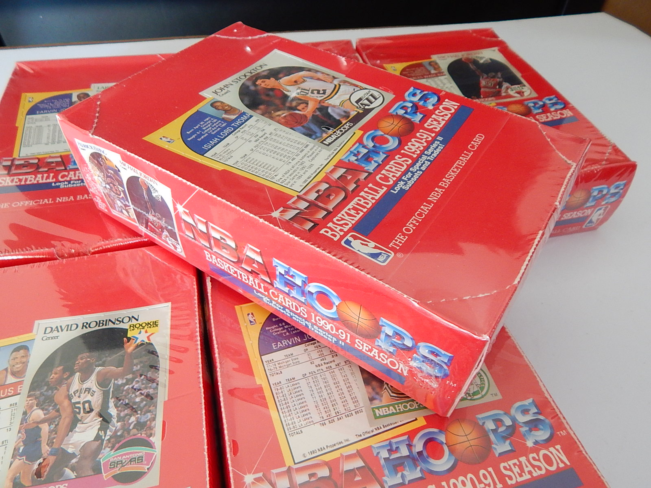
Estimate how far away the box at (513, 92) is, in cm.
41.4
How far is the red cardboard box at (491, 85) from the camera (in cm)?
41.4
